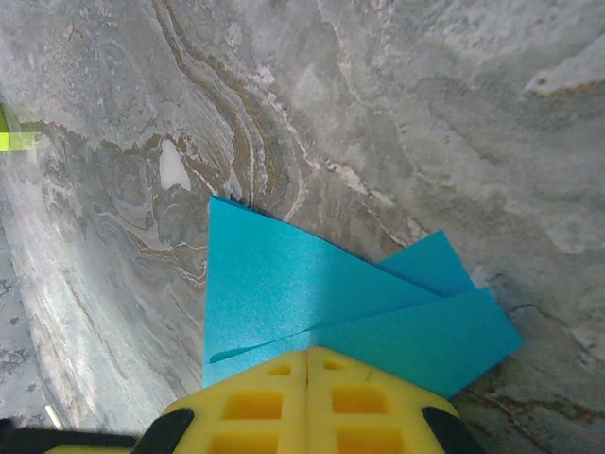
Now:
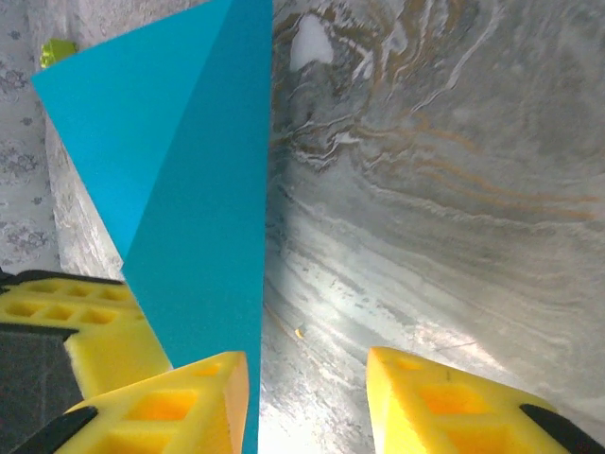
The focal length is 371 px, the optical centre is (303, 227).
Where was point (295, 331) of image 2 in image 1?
hidden
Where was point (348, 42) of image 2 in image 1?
[199, 175]
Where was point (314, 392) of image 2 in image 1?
out of view
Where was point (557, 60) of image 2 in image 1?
[352, 245]
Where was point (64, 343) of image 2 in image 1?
out of view
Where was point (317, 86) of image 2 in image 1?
[183, 210]
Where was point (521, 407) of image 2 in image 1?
on the gripper
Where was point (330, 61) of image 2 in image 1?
[189, 190]
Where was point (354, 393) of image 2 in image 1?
out of view
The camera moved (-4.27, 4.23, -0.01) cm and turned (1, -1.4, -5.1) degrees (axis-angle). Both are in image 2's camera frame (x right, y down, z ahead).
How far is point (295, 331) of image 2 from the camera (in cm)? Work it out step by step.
In image 1: hidden, so can't triangulate
Estimated depth ≈ 15.6 cm
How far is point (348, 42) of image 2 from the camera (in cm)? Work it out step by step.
In image 1: (199, 175)
Lens distortion: small
Without the rotation = (199, 175) rotated by (-1, 1.4, 5.1) degrees = (214, 173)
Shift in x = 214 − 348 = -134 px
Pixels from centre = 214 − 303 = -89 px
Depth = (focal length × move right − pixels from centre × move ahead) / shift = (371 × (-4.27) − (-89) × (-0.01)) / (-134) = (-1584.17 − 0.89) / (-134) = -1585.06 / (-134) = 11.8 cm
